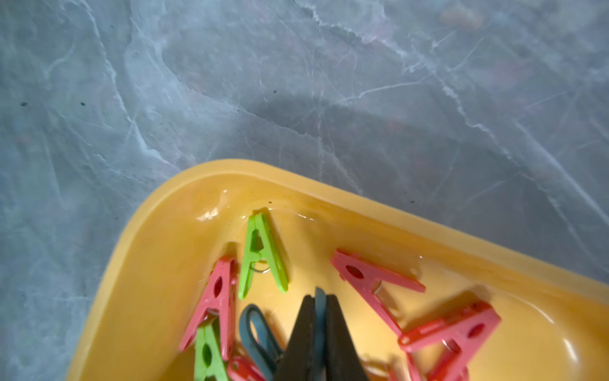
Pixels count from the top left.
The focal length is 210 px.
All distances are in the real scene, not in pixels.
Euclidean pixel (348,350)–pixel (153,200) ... 8.6 cm
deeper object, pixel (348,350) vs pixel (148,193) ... pixel (148,193)
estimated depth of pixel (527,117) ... 13.6 cm
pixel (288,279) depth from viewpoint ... 13.6 cm
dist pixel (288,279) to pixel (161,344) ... 7.2 cm
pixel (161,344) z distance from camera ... 11.1 cm
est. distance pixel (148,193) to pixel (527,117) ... 26.1 cm
